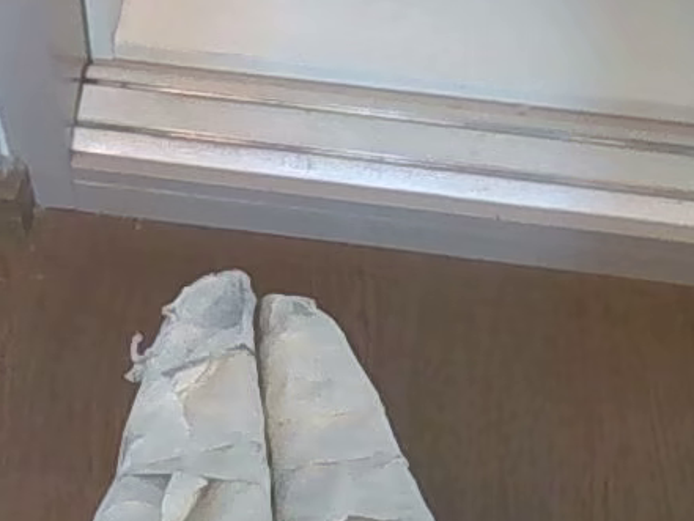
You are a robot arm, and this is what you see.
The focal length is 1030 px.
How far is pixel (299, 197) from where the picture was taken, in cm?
80.0 centimeters
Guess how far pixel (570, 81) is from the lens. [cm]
86.1 centimeters
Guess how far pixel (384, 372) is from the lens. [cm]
78.7 centimeters
